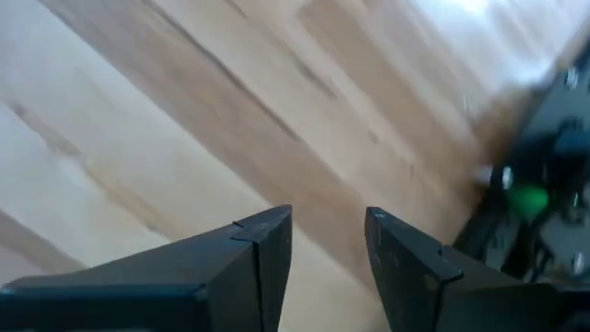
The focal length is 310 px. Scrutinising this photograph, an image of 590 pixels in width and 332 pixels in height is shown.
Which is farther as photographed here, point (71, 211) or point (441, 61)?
point (441, 61)

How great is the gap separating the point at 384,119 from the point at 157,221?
0.533 feet

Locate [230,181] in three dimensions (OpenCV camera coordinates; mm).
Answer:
(-39, 10, 190)

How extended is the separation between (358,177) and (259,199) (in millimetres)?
70

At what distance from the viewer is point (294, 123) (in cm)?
20.1

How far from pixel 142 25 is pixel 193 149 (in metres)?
0.075

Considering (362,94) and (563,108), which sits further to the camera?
(563,108)

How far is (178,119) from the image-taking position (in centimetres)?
18.1

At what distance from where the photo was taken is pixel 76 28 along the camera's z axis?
166mm

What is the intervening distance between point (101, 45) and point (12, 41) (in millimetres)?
39

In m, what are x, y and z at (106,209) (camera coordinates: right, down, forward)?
(-0.103, 0.024, 0.171)

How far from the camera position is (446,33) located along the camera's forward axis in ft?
0.764

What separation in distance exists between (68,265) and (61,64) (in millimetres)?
106

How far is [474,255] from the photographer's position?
8.85 inches

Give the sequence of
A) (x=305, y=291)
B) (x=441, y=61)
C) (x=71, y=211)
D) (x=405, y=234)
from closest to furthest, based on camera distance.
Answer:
1. (x=405, y=234)
2. (x=71, y=211)
3. (x=305, y=291)
4. (x=441, y=61)

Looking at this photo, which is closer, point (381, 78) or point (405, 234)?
point (405, 234)

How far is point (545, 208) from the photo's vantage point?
22.4 centimetres

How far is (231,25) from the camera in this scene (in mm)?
188

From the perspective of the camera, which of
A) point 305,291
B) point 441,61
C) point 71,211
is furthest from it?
point 441,61

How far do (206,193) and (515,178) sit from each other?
0.723 feet

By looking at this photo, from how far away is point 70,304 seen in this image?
3.6 cm

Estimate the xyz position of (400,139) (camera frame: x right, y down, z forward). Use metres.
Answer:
(0.078, -0.019, 0.223)

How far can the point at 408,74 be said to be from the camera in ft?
0.735
